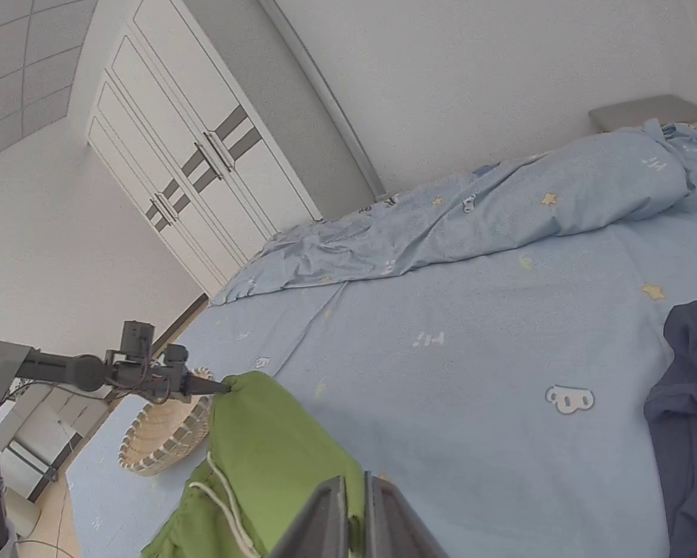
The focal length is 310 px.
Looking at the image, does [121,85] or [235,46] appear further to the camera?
[121,85]

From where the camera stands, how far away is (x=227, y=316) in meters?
1.096

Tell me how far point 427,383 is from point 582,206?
1.400ft

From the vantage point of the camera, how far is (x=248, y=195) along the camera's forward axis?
1577 mm

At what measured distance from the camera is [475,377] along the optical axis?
36.5 centimetres

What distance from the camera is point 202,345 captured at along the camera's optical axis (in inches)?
39.22

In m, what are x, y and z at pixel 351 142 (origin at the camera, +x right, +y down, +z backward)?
(0.017, -0.769, -1.692)

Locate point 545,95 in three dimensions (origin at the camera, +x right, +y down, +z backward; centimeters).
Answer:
(84.5, -82.2, -111.8)

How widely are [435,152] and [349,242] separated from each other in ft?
3.242

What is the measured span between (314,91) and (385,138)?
1.533 feet

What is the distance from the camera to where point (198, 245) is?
2076 millimetres

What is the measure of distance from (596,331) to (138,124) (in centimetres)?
225.1

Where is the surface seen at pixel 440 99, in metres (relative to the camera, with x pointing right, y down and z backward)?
(0.433, -0.866, -1.360)

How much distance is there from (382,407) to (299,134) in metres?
1.386

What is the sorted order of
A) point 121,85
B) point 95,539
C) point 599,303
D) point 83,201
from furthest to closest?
point 83,201 → point 121,85 → point 95,539 → point 599,303

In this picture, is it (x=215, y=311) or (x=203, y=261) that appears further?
(x=203, y=261)

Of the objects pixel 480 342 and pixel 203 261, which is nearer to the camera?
pixel 480 342

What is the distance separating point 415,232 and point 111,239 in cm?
326.8

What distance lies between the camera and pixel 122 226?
9.226ft

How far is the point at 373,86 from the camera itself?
146.1 cm

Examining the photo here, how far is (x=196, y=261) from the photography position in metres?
2.232

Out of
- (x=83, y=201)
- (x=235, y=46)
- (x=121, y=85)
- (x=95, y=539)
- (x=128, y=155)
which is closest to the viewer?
(x=95, y=539)

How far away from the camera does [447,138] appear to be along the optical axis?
1455 mm
